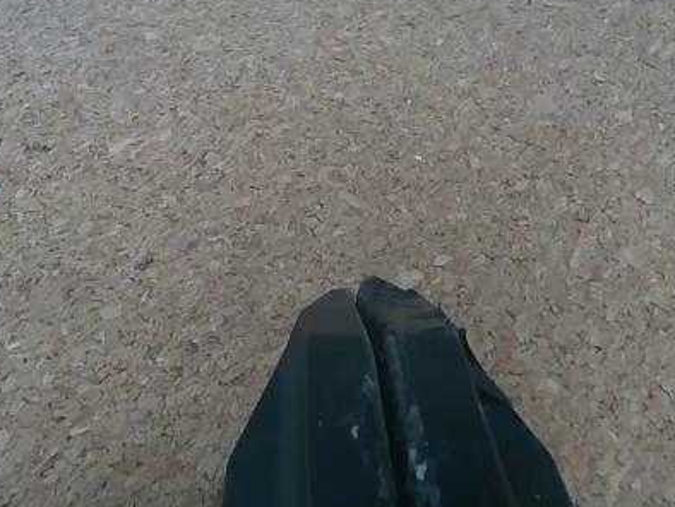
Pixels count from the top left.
- Is the spot at (406, 250) nearer to the point the photo was taken from than the spot at (430, 93)? True or false?
- True.
- Checking: how far is the spot at (33, 238) from my camera right now?
- Roughly 11 cm.
- Of the two, the spot at (216, 35) and the spot at (357, 168), which is closest to the camera?
- The spot at (357, 168).
- Camera-to-spot at (614, 230) range?
- Roughly 12 cm.
- Say the depth of the spot at (396, 59).
- Roughly 15 cm.
- So how far is the spot at (33, 238) from the spot at (396, 59)?
- Roughly 8 cm.
- I need the actual distance from the spot at (216, 35) to the spot at (614, 230), not the on-screen one.
- Roughly 9 cm.
